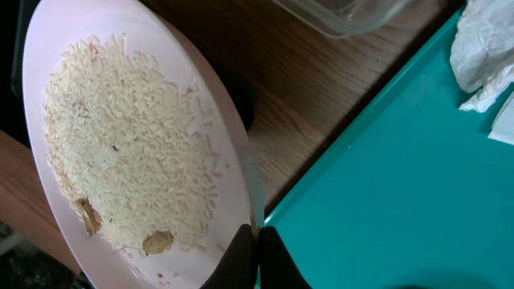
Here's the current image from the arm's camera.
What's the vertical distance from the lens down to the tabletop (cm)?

23.2 cm

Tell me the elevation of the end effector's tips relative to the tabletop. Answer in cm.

15.8 cm

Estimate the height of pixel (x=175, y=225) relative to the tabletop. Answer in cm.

13.8 cm

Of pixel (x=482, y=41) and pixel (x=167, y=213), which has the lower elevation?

pixel (x=482, y=41)

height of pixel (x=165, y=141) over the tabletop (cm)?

13.3 cm

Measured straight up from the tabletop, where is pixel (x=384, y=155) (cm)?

0.0 cm

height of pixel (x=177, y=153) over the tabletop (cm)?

13.4 cm

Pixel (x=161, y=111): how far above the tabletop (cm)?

13.1 cm

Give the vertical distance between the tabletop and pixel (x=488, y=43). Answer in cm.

1.7 cm

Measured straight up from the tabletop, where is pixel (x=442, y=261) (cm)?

0.0 cm

